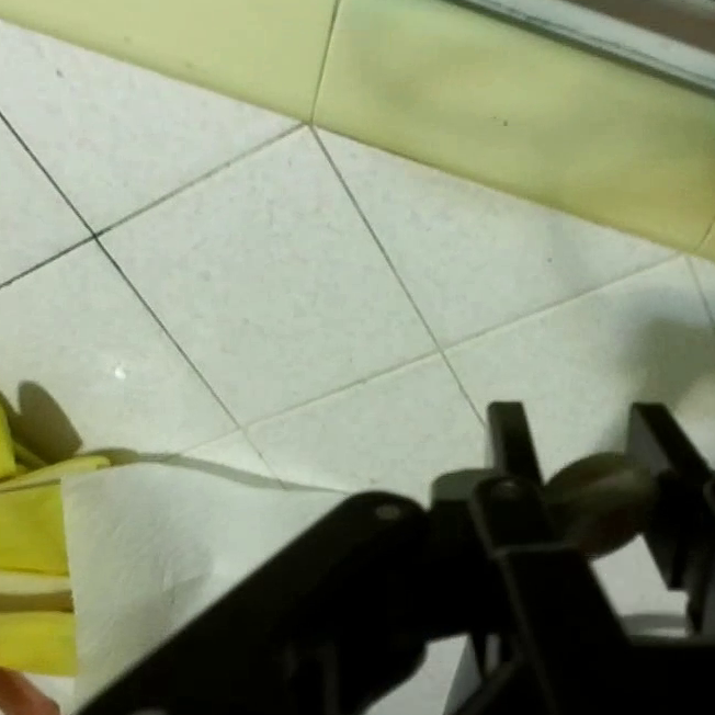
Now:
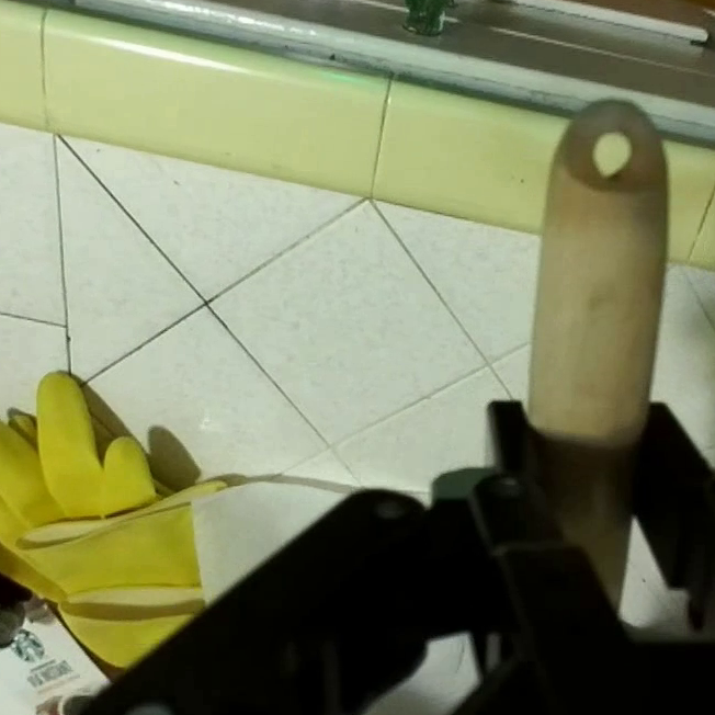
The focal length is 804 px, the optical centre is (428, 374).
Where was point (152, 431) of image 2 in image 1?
[23, 387]
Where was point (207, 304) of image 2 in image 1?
[96, 237]
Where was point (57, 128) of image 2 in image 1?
out of view
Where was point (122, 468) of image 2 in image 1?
out of view
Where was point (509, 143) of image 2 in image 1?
[492, 71]
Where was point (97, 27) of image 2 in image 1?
out of view
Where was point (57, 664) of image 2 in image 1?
out of view
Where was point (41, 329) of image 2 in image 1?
out of view
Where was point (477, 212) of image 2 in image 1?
[445, 158]
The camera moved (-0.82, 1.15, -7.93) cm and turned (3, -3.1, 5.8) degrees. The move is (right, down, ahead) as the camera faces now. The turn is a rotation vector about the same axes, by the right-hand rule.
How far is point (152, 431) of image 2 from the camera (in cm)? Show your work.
Match in image 1: (23, 387)
Lens distortion: small
Corrected for the turn = (23, 387) rotated by (-3, 3.1, -5.8) degrees = (80, 466)
Parallax in x = 80 - 152 = -72 px
Pixels from centre = 80 - 428 = -348 px
Depth = (focal length · move right - pixels from centre · move ahead) / parallax = (804 · (-0.82) - (-348) · (-7.93)) / (-72) = (-659.28 - 2759.64) / (-72) = -3418.92 / (-72) = 47.5 cm
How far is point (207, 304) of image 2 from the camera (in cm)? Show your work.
Match in image 1: (96, 237)
Lens distortion: small
Corrected for the turn = (96, 237) rotated by (-3, 3.1, -5.8) degrees = (138, 313)
Parallax in x = 138 - 207 = -69 px
Pixels from centre = 138 - 428 = -290 px
Depth = (focal length · move right - pixels from centre · move ahead) / parallax = (804 · (-0.82) - (-290) · (-7.93)) / (-69) = (-659.28 - 2299.7) / (-69) = -2958.98 / (-69) = 42.9 cm
